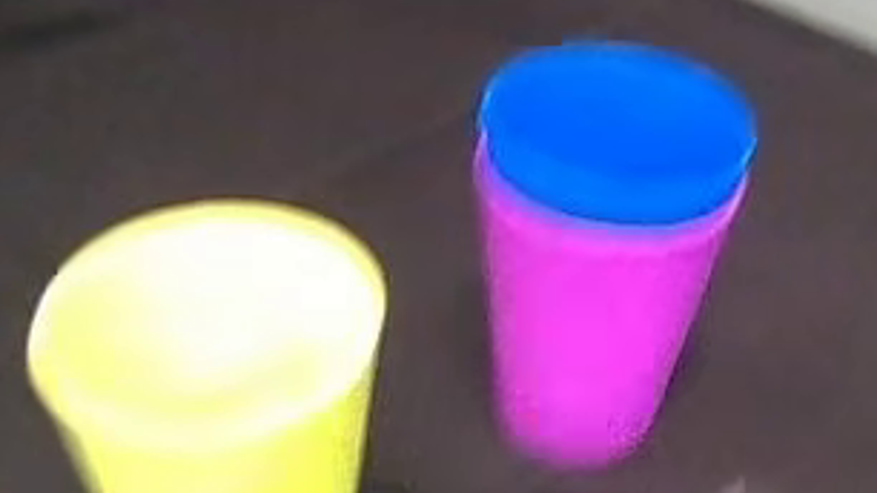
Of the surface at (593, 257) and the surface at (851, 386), the surface at (593, 257) is higher.
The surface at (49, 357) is 0.083m above the table.
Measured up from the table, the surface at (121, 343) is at 0.067m.
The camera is 0.226m above the table.
